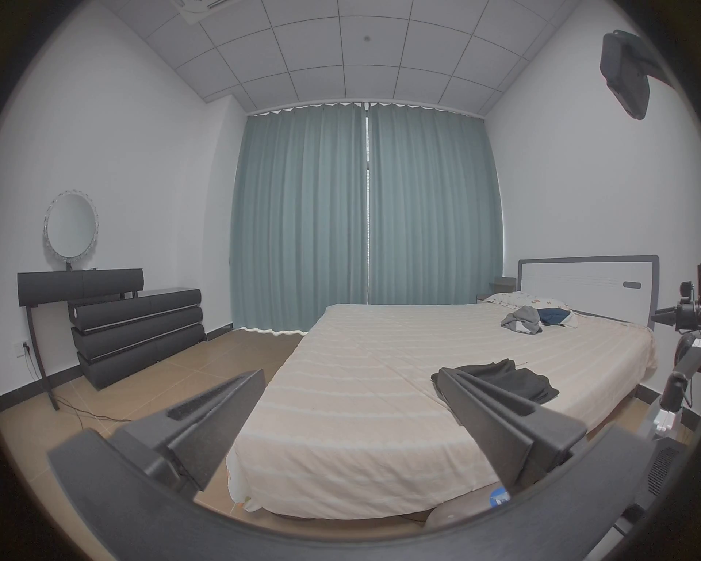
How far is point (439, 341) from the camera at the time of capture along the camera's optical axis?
2.557 ft

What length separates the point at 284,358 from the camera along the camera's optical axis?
1523 millimetres

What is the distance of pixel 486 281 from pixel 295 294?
2.291m

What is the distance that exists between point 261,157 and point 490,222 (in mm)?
2970

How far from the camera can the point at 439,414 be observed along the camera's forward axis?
0.339 m

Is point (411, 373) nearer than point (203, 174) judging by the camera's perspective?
Yes

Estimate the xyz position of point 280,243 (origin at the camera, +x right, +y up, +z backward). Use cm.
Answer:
(-78.5, 42.0, -206.6)

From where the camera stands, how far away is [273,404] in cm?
37.2

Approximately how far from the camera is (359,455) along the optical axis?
0.871 ft

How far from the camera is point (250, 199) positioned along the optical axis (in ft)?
6.767

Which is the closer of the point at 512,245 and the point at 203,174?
the point at 203,174

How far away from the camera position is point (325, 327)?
3.293 ft

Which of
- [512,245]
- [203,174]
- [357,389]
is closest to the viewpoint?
[357,389]

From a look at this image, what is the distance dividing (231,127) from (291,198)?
1.363 m

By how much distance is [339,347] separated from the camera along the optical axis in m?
0.743

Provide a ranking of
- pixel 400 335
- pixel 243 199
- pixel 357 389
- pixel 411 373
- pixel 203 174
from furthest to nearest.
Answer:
pixel 243 199, pixel 203 174, pixel 400 335, pixel 411 373, pixel 357 389

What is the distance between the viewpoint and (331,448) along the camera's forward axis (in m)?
0.277

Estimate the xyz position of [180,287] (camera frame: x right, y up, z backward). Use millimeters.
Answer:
(-1722, -67, -1531)

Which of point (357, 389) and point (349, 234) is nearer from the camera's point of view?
point (357, 389)

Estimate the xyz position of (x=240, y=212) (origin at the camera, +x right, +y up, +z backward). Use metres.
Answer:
(-1.353, 0.847, -2.073)

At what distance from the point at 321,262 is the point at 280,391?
5.571 feet

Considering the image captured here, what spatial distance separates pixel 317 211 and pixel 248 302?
1.358 m

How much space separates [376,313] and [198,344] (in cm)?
178.6
